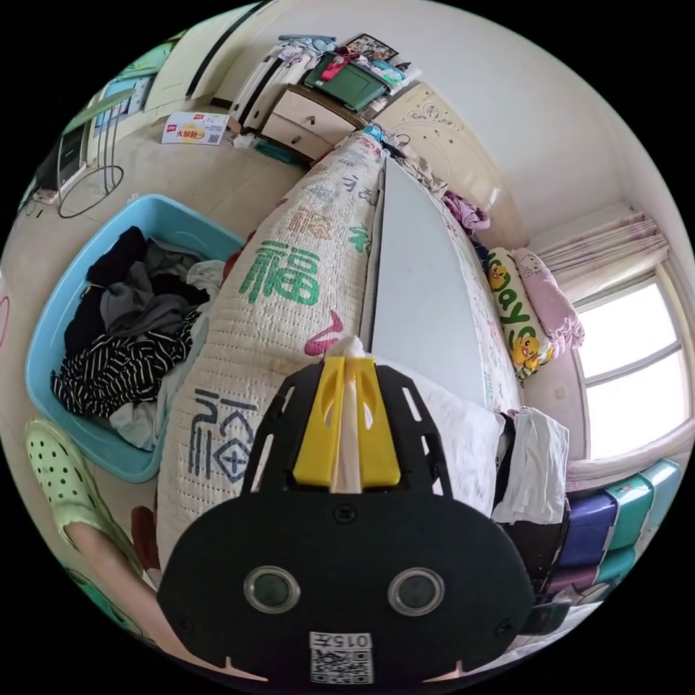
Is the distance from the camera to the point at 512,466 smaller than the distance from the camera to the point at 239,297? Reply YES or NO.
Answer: NO
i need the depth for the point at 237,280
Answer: approximately 218 millimeters
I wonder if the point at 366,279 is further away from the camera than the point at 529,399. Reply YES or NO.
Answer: NO
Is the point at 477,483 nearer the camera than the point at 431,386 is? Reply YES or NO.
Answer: NO
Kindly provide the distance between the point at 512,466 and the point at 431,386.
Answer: approximately 570 millimeters
